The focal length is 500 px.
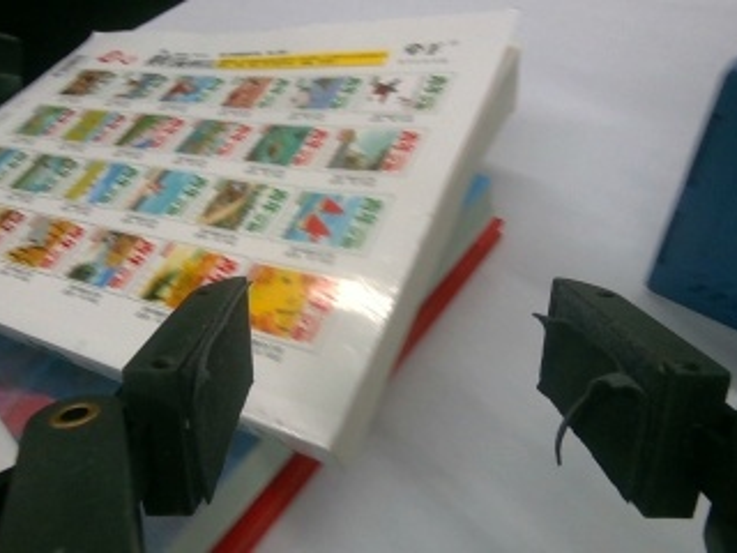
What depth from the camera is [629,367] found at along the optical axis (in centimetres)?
7.4

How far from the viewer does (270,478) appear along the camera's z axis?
14.5cm

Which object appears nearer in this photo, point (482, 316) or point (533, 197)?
point (482, 316)

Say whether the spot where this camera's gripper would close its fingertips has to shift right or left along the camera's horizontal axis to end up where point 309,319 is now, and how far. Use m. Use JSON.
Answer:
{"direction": "left", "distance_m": 0.022}

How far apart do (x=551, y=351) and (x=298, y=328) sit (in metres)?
0.075

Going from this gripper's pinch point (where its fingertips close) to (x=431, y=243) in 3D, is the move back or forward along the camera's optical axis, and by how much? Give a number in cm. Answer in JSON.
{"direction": "forward", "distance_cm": 4.7}

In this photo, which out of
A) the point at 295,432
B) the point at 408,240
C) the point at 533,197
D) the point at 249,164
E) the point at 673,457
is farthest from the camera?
the point at 533,197

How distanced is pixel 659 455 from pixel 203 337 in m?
0.067

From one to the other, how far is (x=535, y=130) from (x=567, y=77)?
0.053 meters

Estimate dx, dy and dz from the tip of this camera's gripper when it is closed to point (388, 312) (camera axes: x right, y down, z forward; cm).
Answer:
(0.0, 0.4, 3.1)

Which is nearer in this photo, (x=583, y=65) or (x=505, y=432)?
(x=505, y=432)

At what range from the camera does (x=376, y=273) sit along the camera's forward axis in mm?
152

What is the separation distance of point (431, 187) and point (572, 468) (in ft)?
0.327

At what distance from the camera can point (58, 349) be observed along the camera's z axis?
164mm

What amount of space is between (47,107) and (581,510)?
0.305 meters

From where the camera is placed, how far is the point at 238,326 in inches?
3.45

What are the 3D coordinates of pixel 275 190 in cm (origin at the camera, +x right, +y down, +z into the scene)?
(-3.4, -3.2, 18.3)

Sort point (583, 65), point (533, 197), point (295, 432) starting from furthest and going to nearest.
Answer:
1. point (583, 65)
2. point (533, 197)
3. point (295, 432)

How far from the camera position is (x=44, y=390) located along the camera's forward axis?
0.534 feet

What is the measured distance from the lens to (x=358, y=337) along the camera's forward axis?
141mm

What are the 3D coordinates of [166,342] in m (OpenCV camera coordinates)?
(-0.030, 0.010, 0.072)

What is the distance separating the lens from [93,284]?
17.5 centimetres

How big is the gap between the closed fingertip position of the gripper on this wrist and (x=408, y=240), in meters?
0.047

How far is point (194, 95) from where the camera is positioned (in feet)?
0.766

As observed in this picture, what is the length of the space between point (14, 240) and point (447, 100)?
0.181 meters

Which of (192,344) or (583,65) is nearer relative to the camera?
(192,344)

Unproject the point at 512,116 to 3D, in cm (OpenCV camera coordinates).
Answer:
(7.9, -8.8, 27.8)
